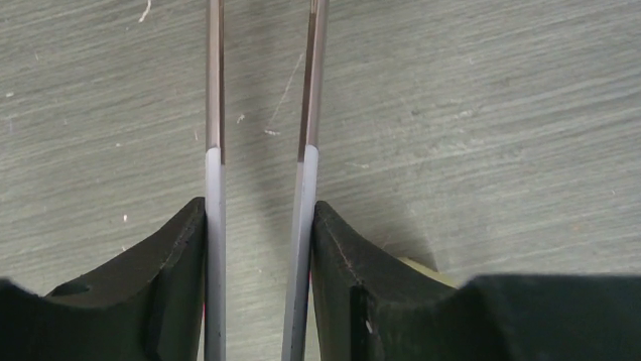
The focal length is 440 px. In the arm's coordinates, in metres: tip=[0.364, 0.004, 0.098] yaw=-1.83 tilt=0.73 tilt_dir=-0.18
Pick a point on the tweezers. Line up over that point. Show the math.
Tweezers: pixel (214, 299)
Spot straight below the gripper: (272, 167)
Offset right in the picture ≈ -0.011 m
Offset up in the picture ≈ -0.021 m
Picture right, in the arm's axes = (cos(yaw), sin(yaw)) = (cos(-1.83), sin(-1.83)) = (-0.256, -0.967)
Picture up, in the arm's axes = (-sin(yaw), cos(yaw)) = (0.967, -0.256)
Move = offset right · picture right + offset up · picture up = -0.011 · (-0.256, -0.967) + (-0.021) · (0.967, -0.256) = (-0.017, 0.016) m
Target = tip + move = (0.364, 0.004) + (-0.017, 0.016) = (0.347, 0.020) m
Length of the move = √((-0.017)² + 0.016²) = 0.023 m
Lined up before moving (within 0.02 m)? 0.023 ≥ 0.02, so no
